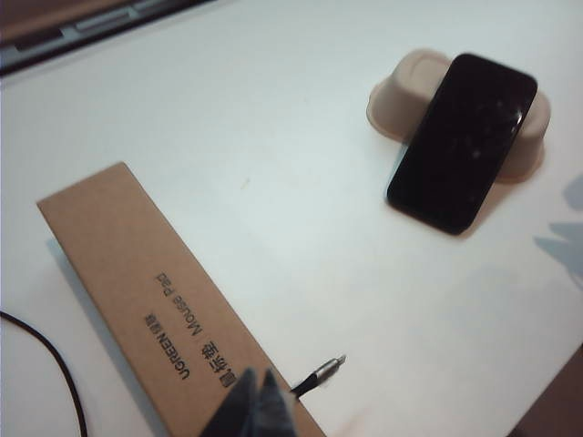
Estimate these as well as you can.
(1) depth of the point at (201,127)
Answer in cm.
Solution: About 43.7 cm
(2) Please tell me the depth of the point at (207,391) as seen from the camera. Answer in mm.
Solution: About 236 mm
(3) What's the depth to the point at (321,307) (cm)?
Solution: About 33.8 cm
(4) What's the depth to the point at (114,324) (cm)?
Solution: About 25.2 cm
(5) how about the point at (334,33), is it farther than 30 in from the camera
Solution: Nope
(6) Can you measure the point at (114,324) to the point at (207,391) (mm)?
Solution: About 71 mm
